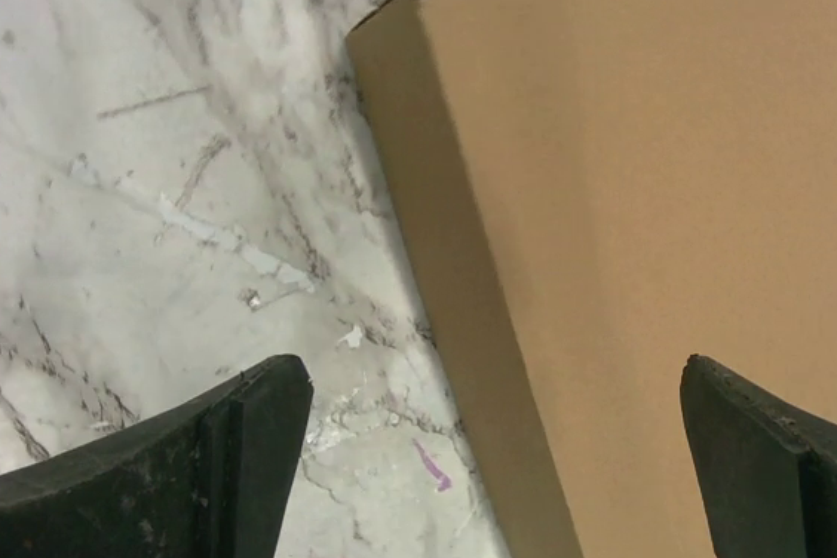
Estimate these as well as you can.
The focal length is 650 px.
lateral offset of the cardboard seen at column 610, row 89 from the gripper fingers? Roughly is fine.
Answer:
Estimate: 3 cm to the right.
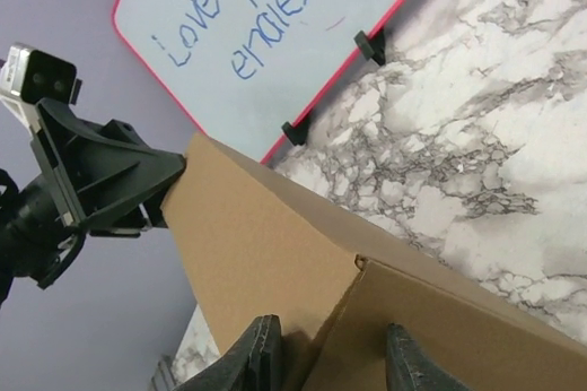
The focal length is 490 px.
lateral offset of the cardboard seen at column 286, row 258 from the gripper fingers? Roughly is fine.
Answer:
Estimate: 2 cm to the left.
